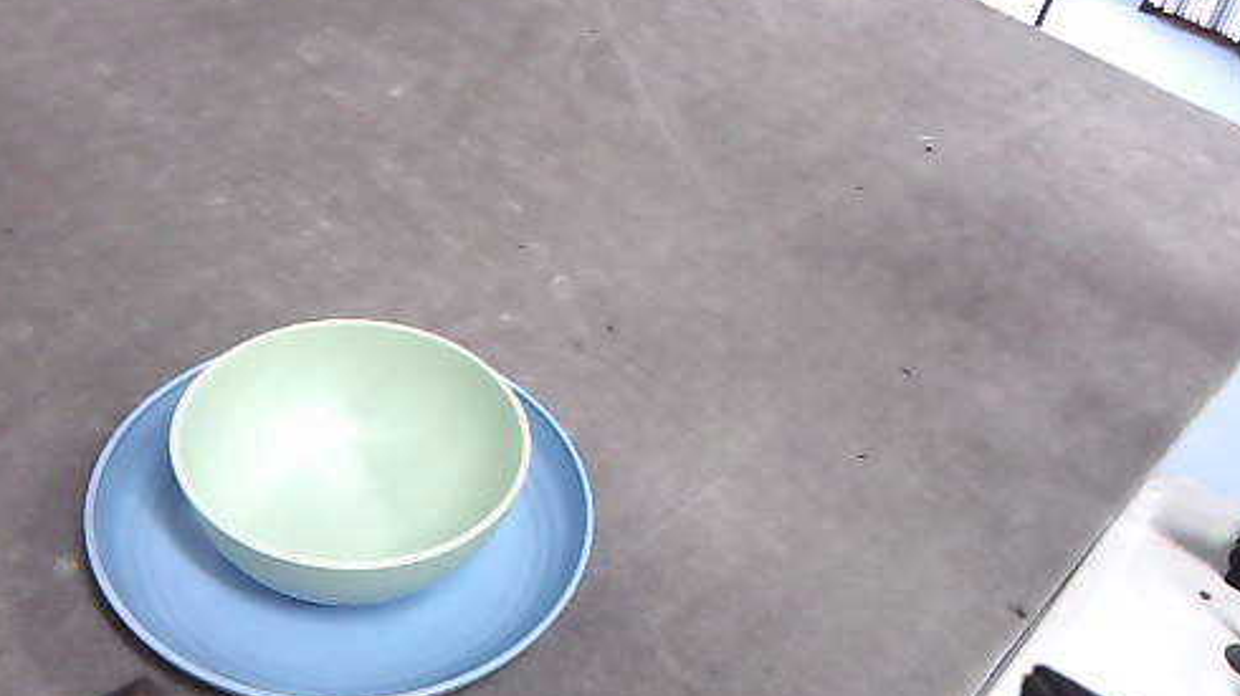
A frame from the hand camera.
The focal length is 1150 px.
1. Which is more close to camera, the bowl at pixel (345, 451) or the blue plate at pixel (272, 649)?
the blue plate
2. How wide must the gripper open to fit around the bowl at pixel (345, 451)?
13.8 centimeters
